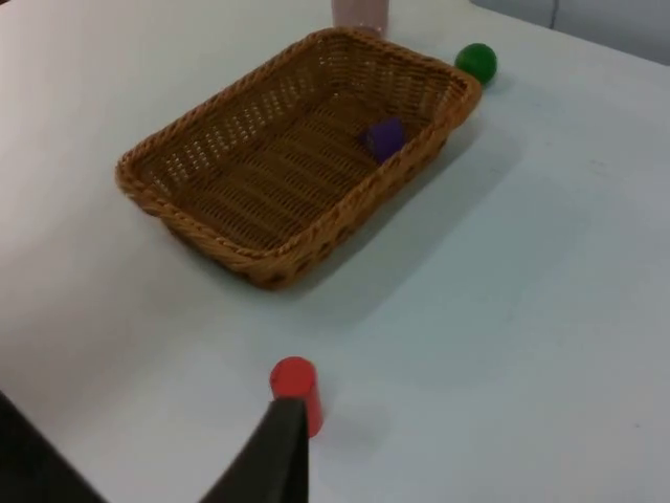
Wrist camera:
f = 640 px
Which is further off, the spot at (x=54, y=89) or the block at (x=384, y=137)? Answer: The spot at (x=54, y=89).
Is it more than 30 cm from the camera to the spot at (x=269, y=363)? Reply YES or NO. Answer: YES.
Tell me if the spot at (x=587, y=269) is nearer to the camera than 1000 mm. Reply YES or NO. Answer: YES.
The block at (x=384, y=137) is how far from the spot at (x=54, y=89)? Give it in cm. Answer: Around 39.5 cm.
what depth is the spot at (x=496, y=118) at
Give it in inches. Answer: Around 25.3 in.
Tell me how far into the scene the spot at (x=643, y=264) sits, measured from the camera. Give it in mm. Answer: Around 507 mm.
